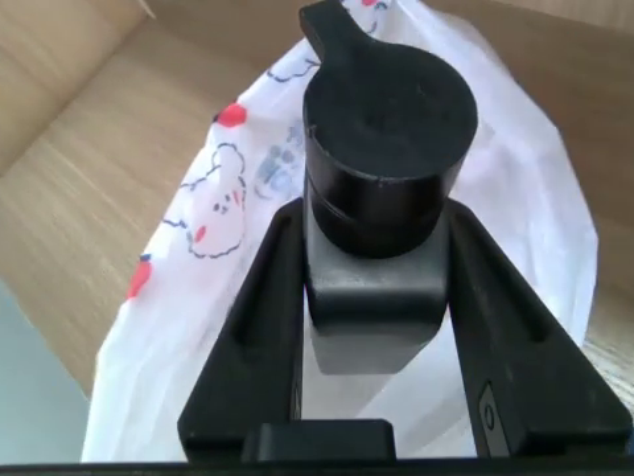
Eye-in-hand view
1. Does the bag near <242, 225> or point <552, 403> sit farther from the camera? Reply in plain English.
The farther one is the bag near <242, 225>.
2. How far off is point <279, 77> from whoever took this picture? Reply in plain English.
The depth is 27.9 centimeters.
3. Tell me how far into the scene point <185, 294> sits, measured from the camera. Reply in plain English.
Close to 25.9 centimeters.
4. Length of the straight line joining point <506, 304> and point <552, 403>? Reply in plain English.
Roughly 2.3 centimeters in a straight line.
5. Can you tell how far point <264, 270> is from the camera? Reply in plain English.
Approximately 9.8 centimeters.
